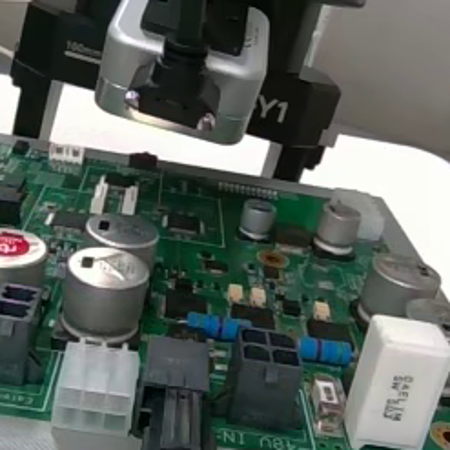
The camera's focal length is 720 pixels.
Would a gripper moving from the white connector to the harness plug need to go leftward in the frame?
no
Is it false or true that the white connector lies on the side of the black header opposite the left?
false
